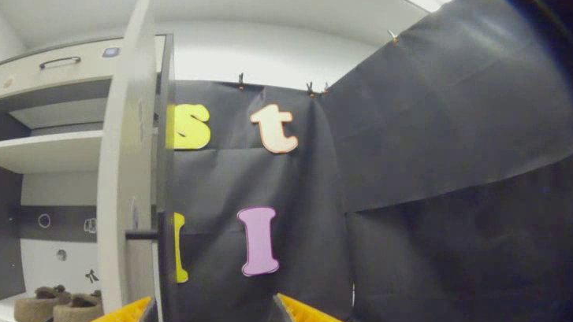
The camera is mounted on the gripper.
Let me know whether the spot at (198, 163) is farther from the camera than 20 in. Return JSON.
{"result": true}

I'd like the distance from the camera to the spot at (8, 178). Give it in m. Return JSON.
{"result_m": 0.37}

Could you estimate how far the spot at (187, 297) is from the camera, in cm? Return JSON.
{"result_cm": 73}

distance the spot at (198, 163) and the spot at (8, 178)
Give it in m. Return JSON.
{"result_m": 0.70}

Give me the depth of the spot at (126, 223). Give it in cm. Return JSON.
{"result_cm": 16}

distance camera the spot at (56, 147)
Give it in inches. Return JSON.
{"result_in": 14}

